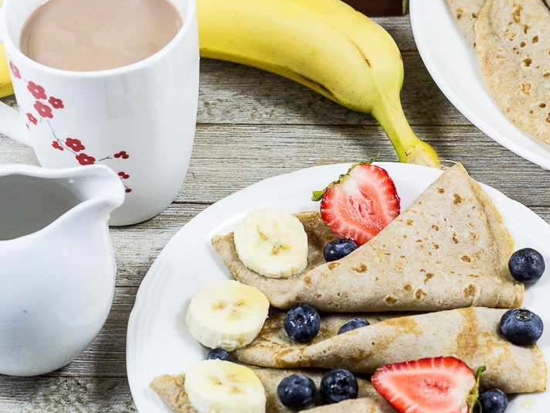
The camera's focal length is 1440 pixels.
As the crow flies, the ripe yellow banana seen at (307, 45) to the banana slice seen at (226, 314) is 6.6 inches.
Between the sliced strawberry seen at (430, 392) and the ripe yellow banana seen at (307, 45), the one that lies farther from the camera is the ripe yellow banana.
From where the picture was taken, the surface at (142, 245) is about 24.9 inches away.
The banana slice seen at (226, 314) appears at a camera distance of 22.2 inches.
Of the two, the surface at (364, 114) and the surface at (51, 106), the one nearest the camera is the surface at (51, 106).
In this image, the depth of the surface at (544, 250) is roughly 23.1 inches.
